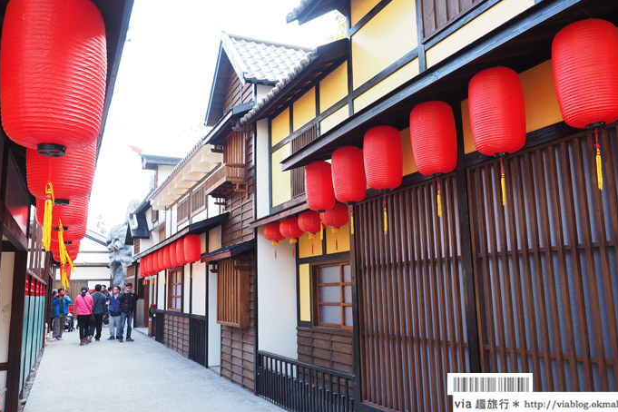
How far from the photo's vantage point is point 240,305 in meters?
10.9

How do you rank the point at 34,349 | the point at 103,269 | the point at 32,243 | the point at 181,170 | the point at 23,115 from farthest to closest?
1. the point at 103,269
2. the point at 181,170
3. the point at 34,349
4. the point at 32,243
5. the point at 23,115

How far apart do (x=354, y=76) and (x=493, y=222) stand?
11.3 feet

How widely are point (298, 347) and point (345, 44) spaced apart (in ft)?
19.9

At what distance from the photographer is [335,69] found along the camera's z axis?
315 inches

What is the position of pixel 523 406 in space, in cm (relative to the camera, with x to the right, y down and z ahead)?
(188, 176, 440)

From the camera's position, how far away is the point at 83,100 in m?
2.90

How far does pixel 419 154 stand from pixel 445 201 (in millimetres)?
728

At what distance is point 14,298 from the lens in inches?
330

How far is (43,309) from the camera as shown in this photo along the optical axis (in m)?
16.2

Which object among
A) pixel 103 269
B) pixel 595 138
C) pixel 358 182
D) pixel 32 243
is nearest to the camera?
pixel 595 138

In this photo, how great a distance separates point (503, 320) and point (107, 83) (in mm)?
4054

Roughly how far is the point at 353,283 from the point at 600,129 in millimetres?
3962

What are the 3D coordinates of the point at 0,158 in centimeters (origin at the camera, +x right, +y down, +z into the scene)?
(-349, -54, 552)

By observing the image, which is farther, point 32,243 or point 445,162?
point 32,243

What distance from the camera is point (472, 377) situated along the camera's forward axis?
482 centimetres

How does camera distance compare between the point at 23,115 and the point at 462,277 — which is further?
the point at 462,277

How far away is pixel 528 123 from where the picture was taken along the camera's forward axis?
4567 mm

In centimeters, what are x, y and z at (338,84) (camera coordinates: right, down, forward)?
(47, -195, 790)

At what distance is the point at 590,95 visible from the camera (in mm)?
3462

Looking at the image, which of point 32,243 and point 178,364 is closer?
point 32,243

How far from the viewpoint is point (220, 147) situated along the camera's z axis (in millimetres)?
13858

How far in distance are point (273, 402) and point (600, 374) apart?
21.7 feet
